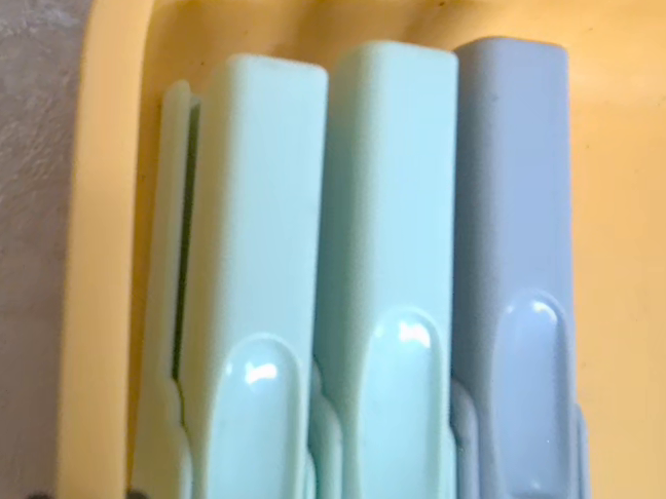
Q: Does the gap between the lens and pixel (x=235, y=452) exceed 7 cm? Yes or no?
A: Yes.
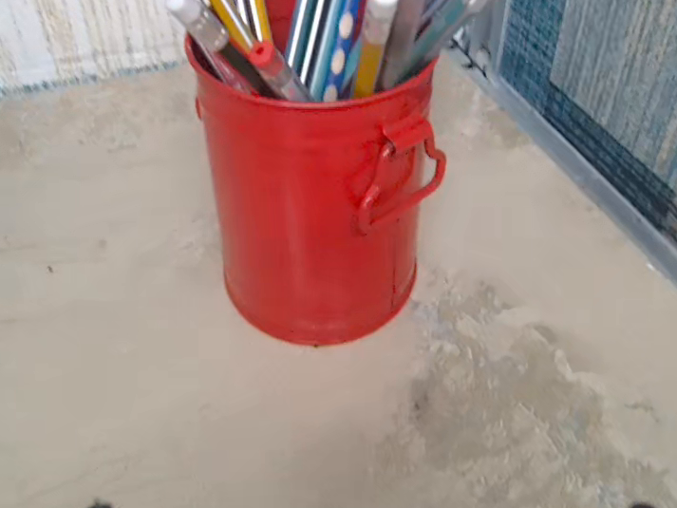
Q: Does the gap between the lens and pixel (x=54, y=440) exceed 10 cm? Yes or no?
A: Yes.
